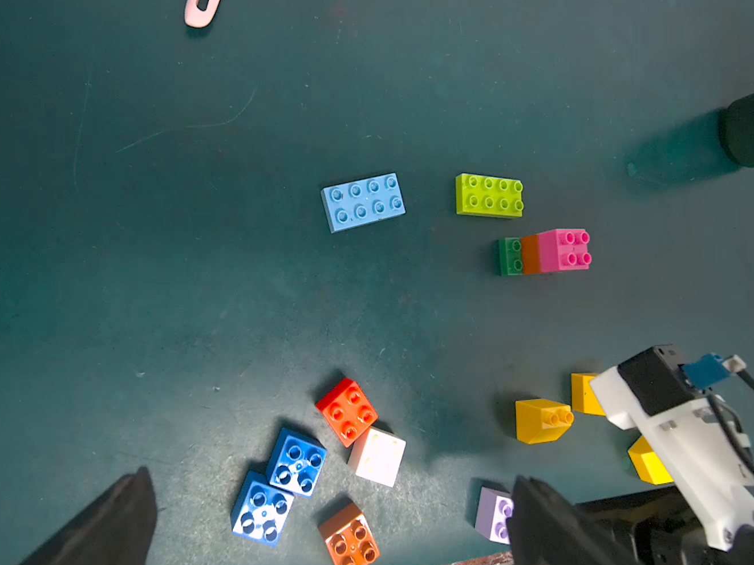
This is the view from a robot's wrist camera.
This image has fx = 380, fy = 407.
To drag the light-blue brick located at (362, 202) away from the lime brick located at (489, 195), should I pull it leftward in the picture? Yes.
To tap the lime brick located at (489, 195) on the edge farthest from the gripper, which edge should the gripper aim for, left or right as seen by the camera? Right.
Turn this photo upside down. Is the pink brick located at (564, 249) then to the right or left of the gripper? Left.
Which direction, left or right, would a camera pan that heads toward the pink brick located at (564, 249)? Right.
